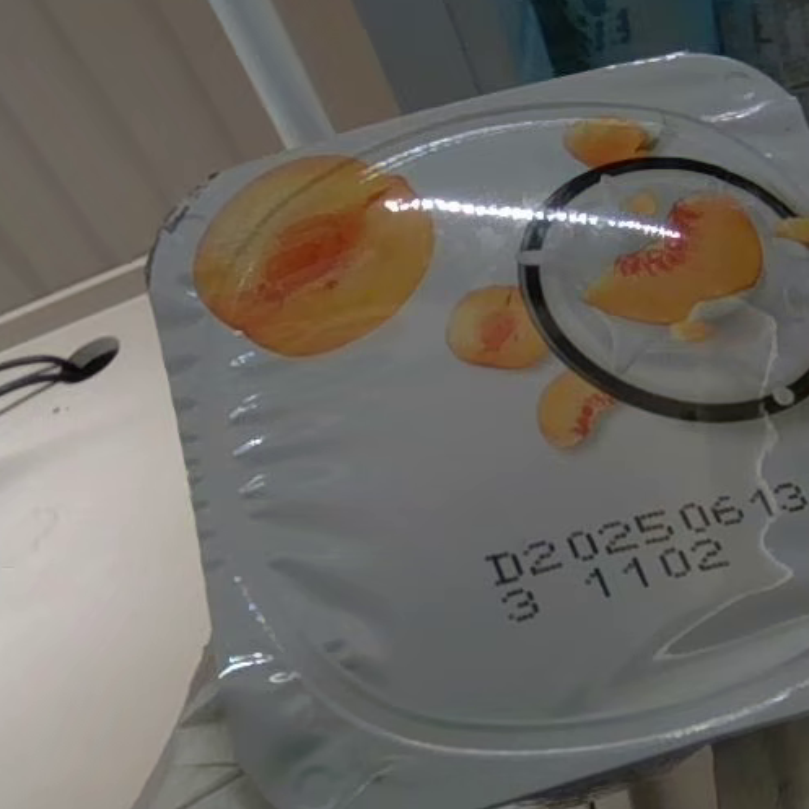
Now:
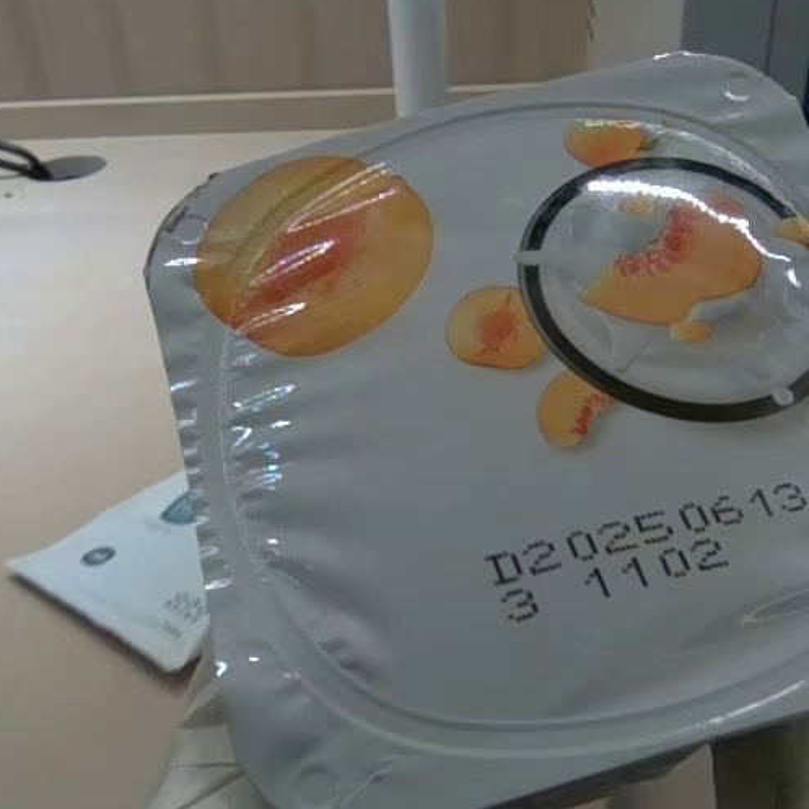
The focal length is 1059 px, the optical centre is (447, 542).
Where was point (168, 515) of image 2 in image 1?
hidden
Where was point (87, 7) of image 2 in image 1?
[50, 210]
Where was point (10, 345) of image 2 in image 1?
[122, 585]
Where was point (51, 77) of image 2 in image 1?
[43, 274]
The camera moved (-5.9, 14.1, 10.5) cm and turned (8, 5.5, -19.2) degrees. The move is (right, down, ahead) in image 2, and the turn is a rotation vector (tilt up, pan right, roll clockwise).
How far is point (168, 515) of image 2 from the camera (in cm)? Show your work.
Same point in image 1: hidden, so can't triangulate
Depth by eye ≈ 41.2 cm
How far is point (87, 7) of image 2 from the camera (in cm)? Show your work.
Same point in image 1: (50, 210)
Lens distortion: small
Corrected for the turn = (50, 210) rotated by (-8, -5.5, 19.2) degrees = (59, 229)
Parallax in y = 229 − 7 = 222 px
Pixels from centre = 229 − 542 = -313 px
Depth = (focal length × move down − pixels from centre × move ahead) ÷ parallax = (1059 × 14.1 − (-313) × 10.5) ÷ 222 = (14931.9 − (-3286.5)) ÷ 222 = 18218.4 ÷ 222 = 82.1 cm
